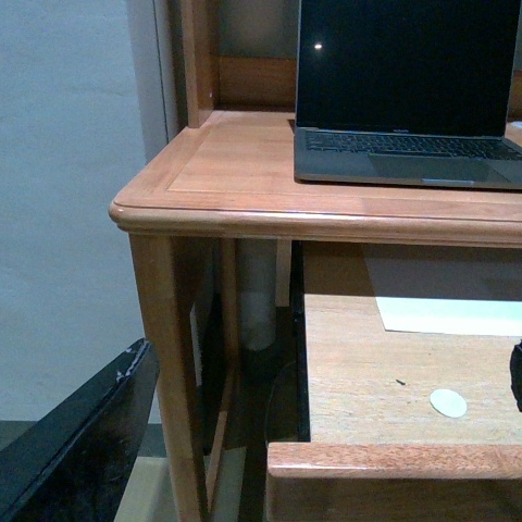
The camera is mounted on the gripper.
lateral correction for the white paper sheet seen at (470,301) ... right
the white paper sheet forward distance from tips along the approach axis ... 10 in
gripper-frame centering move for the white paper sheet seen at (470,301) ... 6 in to the right, 6 in down
